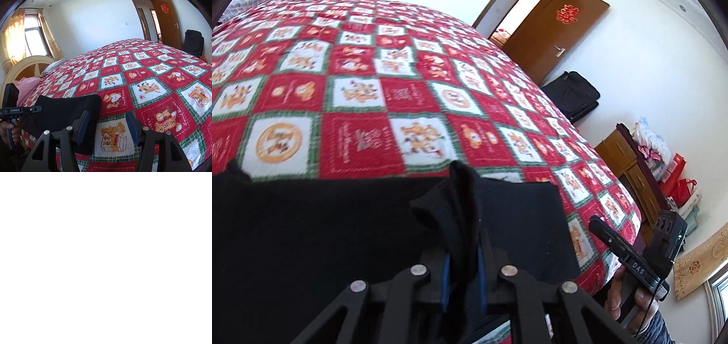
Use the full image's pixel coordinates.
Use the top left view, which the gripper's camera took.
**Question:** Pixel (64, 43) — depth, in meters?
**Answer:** Estimated at 1.943 m.

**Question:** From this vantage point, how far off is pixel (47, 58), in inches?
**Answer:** Roughly 53.8 in from the viewpoint.

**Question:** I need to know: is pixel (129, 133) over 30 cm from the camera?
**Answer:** No

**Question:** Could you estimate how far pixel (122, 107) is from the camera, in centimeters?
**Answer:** About 17.2 cm.

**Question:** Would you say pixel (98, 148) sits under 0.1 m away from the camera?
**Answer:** No

